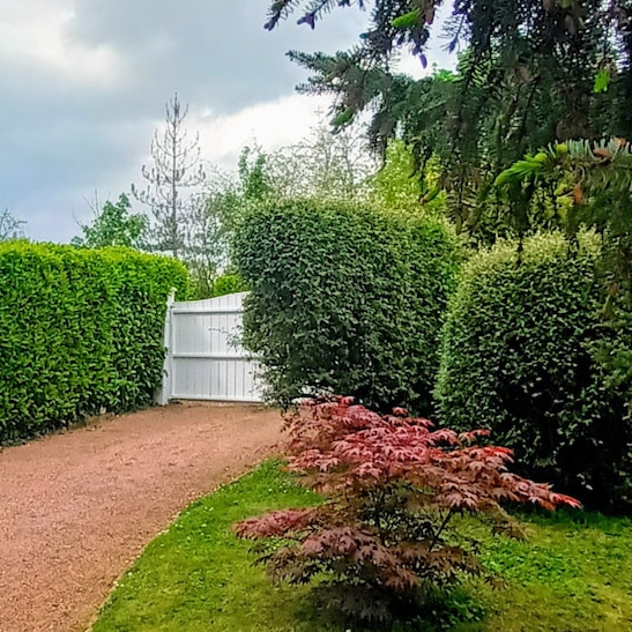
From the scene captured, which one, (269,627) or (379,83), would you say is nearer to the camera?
(379,83)

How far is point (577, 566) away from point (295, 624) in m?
1.66

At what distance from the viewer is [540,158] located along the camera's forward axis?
4.45ft

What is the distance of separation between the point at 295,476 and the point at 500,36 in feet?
9.65

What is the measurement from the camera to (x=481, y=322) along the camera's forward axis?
5298 millimetres

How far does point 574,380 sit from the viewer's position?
494 centimetres

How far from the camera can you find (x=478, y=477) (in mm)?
3343

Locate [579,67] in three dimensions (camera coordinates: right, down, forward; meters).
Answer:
(0.55, -0.53, 1.75)

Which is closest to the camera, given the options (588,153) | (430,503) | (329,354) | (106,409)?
(588,153)

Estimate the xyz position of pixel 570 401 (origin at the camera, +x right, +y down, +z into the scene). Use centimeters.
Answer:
(152, 54, 494)

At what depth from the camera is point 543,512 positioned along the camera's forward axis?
16.6ft

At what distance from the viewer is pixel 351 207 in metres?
6.76

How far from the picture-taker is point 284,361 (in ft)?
21.1

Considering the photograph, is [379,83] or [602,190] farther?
[379,83]

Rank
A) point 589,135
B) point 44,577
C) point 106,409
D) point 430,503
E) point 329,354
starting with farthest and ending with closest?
point 106,409
point 329,354
point 44,577
point 430,503
point 589,135

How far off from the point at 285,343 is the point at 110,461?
2.25m

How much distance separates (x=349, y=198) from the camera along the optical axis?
7.05 metres

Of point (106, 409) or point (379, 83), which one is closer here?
point (379, 83)

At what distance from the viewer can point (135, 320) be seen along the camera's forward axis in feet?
33.4

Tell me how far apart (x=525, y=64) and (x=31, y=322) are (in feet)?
25.0

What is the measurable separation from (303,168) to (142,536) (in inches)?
585

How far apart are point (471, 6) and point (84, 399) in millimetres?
8422

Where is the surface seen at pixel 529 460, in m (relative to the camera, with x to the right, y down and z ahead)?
(1.33, 0.94, 5.08)
